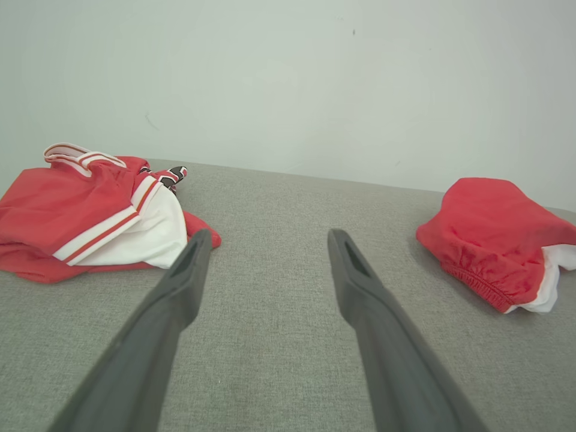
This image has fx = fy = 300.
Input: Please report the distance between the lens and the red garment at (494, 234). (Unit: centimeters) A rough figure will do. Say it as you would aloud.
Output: Thirty centimetres.
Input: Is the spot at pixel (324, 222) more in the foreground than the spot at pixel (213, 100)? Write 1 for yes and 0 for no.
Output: 1
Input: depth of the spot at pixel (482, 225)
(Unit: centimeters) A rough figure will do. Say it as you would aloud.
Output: Thirty centimetres.
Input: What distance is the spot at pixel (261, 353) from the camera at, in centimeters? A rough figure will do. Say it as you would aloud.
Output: Twenty-two centimetres.
